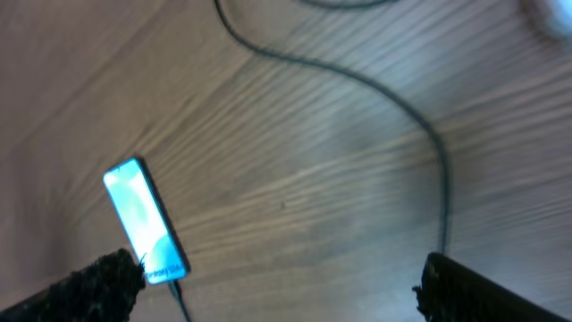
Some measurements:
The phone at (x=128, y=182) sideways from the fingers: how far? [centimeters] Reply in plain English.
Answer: The off-center distance of the phone at (x=128, y=182) from the gripper centerline is 19.4 centimeters left.
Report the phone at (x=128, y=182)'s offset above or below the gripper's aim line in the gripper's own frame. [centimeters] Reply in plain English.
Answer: The up/down offset of the phone at (x=128, y=182) from the tool axis, in the gripper frame, is 10.3 centimeters down.
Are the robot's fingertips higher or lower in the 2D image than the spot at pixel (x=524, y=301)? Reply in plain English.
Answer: In the 2D image, the robot's fingertips appear higher than the spot at pixel (x=524, y=301).
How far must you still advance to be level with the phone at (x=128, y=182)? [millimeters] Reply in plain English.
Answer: Measured along the approach axis, the fingertips are short of the phone at (x=128, y=182) by 239 millimeters.
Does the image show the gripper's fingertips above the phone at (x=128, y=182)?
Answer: No.
